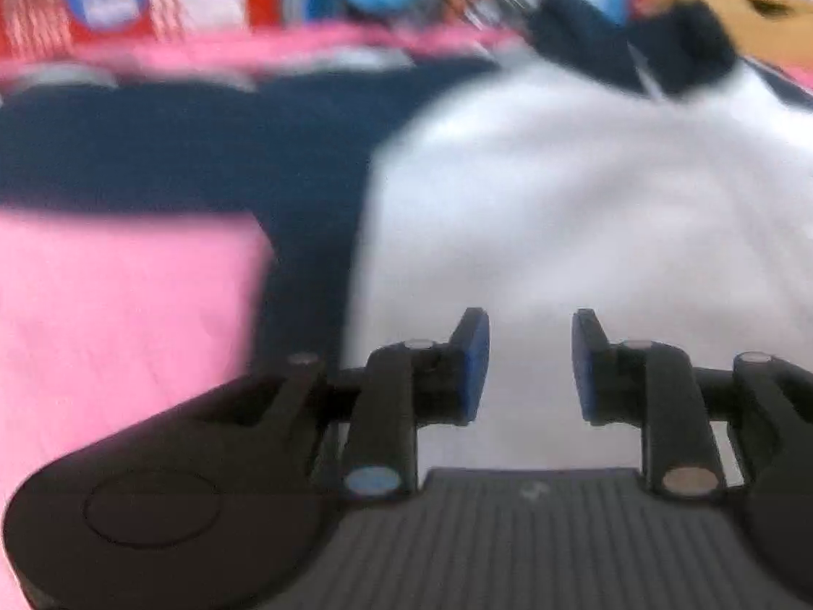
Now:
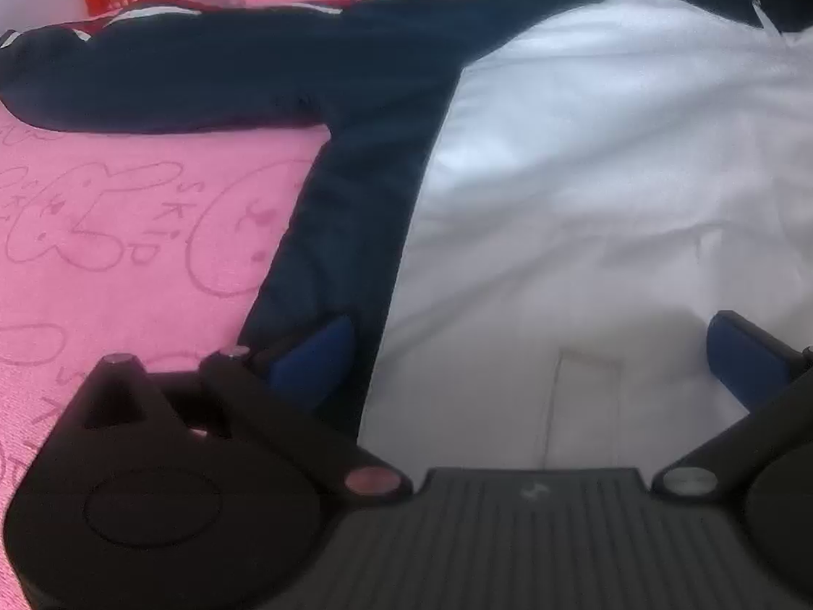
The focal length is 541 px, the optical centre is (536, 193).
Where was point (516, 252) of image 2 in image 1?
hidden
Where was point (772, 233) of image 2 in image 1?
[673, 319]
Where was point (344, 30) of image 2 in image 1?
[260, 110]
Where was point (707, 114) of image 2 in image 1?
[609, 203]
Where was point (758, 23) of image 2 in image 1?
[649, 95]
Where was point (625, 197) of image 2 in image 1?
[545, 296]
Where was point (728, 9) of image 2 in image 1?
[621, 81]
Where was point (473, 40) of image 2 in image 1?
[386, 126]
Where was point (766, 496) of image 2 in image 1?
on the gripper
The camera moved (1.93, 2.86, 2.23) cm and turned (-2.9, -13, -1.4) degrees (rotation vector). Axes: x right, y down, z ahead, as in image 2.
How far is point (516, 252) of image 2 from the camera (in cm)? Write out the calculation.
Match in image 1: hidden, so can't triangulate
Depth by eye ≈ 15.9 cm
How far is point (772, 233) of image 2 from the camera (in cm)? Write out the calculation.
Match in image 1: (673, 319)
Lens distortion: too large to triangulate
Depth by eye ≈ 17.2 cm
